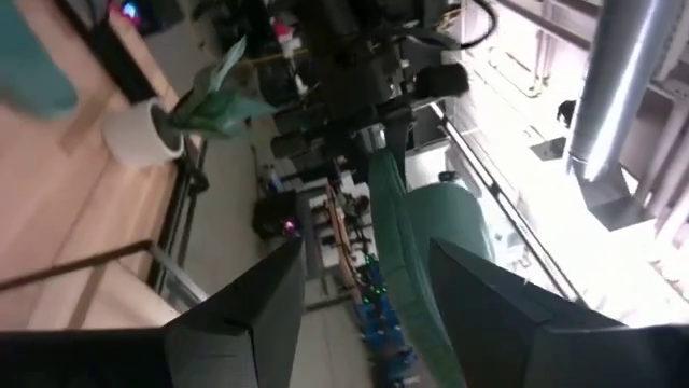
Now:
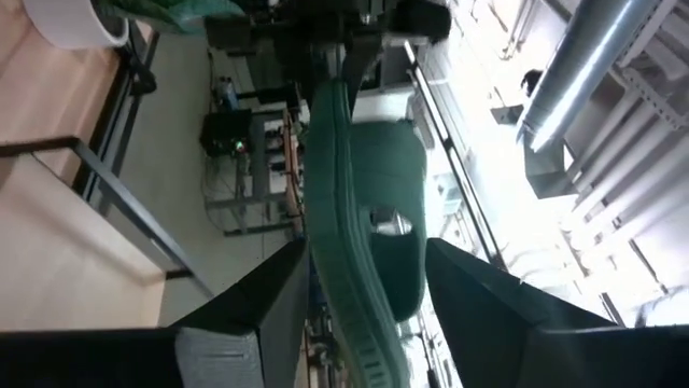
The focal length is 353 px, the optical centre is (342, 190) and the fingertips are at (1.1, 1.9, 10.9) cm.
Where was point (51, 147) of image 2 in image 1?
[130, 251]
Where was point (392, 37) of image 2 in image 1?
[418, 104]
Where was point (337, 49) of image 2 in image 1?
[372, 126]
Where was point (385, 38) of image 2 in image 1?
[413, 107]
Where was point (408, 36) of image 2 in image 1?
[432, 99]
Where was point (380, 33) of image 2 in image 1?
[408, 105]
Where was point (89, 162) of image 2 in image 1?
[160, 258]
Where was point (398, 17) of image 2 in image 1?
[420, 87]
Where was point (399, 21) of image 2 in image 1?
[422, 90]
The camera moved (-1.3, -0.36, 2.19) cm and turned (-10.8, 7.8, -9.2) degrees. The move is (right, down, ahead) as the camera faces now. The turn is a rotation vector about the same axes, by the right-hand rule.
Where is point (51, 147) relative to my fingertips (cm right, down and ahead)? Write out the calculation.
In image 1: (130, 251)
Lens distortion: small
Without the rotation = (130, 251) rotated by (10.8, -7.8, 9.2) degrees = (58, 145)
Parallax in x = 58 - 51 = 7 px, too small to triangulate
Depth: about 21.2 cm
Right of the camera: about -17.8 cm
Down from the camera: about -2.7 cm
From the fingertips = (right, down, depth) - fingertips = (-17.8, -2.7, 21.2) - (1.1, 1.9, 10.9) = (-18.9, -4.6, 10.3) cm
Between the fingers? no
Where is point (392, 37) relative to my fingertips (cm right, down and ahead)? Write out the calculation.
In image 1: (418, 104)
Lens distortion: small
Without the rotation = (418, 104) rotated by (10.8, -7.8, 9.2) degrees = (391, 43)
Parallax in y = 43 - 37 = 6 px, too small to triangulate
Depth: about 28.2 cm
Right of the camera: about 4.0 cm
Down from the camera: about -12.4 cm
From the fingertips = (right, down, depth) - fingertips = (4.0, -12.4, 28.2) - (1.1, 1.9, 10.9) = (2.9, -14.3, 17.3) cm
Between the fingers? no
